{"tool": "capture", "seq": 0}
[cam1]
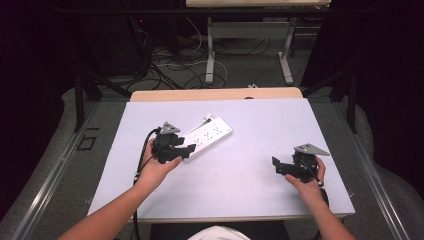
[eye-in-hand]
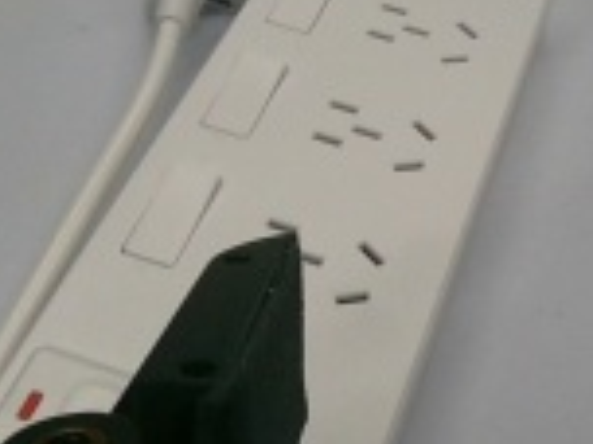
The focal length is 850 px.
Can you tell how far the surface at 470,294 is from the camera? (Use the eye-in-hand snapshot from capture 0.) Around 9.0 inches.
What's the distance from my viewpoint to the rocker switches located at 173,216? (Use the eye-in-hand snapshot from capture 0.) Around 8.6 inches.
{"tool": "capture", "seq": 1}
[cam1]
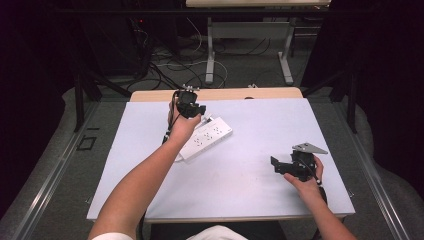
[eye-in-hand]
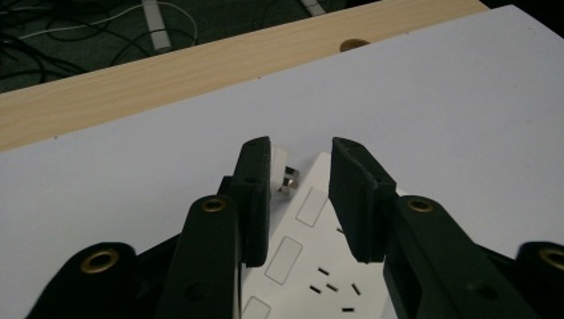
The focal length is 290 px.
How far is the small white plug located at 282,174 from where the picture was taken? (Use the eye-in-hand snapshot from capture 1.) Around 8.7 inches.
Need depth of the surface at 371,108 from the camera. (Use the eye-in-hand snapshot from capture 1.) Around 11.7 inches.
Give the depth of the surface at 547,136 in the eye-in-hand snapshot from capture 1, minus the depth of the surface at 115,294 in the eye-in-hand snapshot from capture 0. 3.4 inches.
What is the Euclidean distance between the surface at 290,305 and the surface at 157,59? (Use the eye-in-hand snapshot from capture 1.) Around 12.4 inches.
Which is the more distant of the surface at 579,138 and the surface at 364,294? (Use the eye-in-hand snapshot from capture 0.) The surface at 579,138.
